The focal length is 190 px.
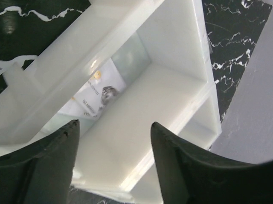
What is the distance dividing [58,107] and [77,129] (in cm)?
6.0

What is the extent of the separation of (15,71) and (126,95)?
12.0 centimetres

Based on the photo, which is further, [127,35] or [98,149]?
[98,149]

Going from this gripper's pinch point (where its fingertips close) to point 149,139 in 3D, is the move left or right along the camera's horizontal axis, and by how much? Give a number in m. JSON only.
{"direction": "right", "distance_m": 0.030}

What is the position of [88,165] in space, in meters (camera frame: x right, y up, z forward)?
(-0.050, -0.067, 0.187)

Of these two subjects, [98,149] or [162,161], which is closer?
[162,161]

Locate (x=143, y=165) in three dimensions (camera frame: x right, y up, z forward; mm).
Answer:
(6, -59, 172)

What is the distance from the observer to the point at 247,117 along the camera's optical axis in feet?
1.57

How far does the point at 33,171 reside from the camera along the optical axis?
68 millimetres

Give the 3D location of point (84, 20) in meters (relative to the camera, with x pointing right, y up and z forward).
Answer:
(-0.043, 0.068, 0.149)

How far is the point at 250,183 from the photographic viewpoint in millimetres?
48

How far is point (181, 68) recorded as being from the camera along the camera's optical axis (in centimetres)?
19.5

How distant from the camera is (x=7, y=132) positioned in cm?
8.5

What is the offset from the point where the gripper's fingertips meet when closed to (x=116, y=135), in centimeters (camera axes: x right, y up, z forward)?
(-0.3, -1.6, 4.7)

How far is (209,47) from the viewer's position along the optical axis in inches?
12.42

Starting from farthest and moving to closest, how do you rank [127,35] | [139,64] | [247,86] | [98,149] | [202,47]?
1. [247,86]
2. [139,64]
3. [98,149]
4. [202,47]
5. [127,35]

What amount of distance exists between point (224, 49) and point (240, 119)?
0.723 ft

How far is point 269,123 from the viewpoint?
0.45 m

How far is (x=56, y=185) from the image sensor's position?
0.310 ft

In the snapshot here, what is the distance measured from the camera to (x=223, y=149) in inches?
21.24

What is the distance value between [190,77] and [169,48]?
0.128ft

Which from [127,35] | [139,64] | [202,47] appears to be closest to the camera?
[127,35]

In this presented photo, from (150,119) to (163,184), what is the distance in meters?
0.08

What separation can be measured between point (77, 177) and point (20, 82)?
0.340 feet

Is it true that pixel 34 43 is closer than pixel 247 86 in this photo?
Yes

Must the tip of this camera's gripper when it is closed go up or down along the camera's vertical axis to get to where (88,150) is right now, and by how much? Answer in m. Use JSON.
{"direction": "down", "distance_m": 0.035}

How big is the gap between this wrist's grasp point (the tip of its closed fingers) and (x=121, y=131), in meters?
0.05
